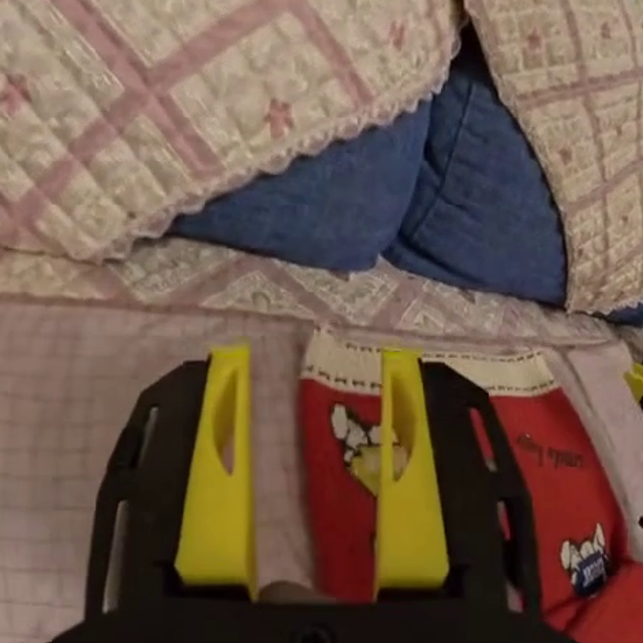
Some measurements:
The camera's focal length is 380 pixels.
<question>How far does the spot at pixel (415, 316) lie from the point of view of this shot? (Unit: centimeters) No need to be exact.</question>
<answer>54 cm</answer>
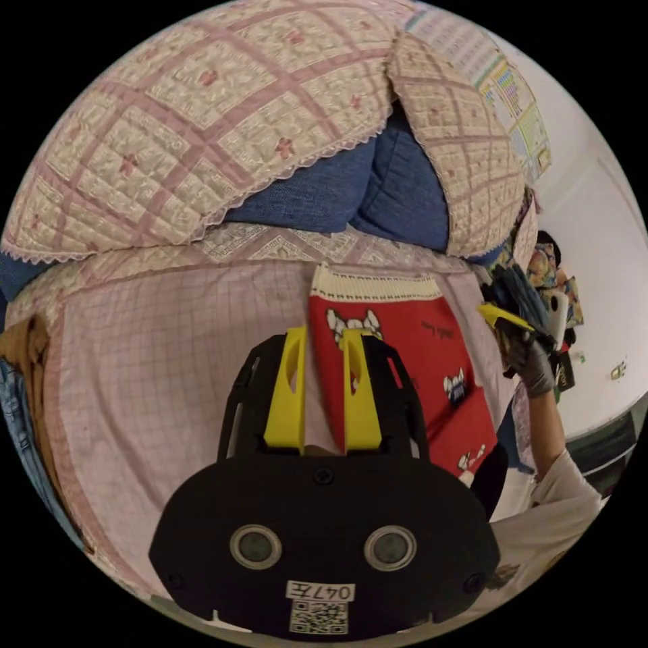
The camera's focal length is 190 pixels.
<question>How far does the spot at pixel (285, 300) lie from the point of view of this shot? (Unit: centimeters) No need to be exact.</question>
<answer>31 cm</answer>
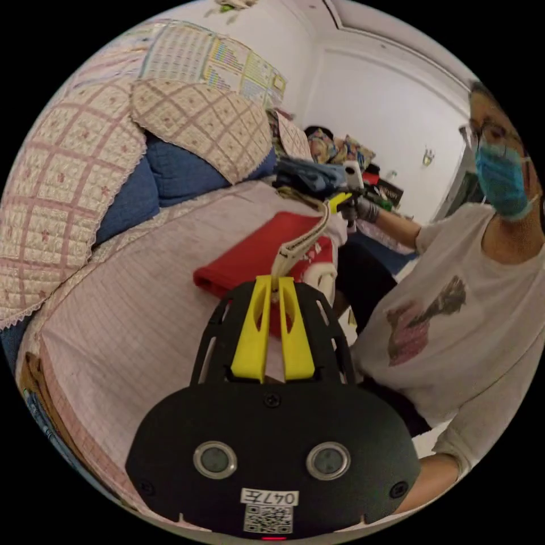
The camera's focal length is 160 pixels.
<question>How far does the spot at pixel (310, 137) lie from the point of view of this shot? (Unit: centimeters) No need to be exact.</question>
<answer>182 cm</answer>
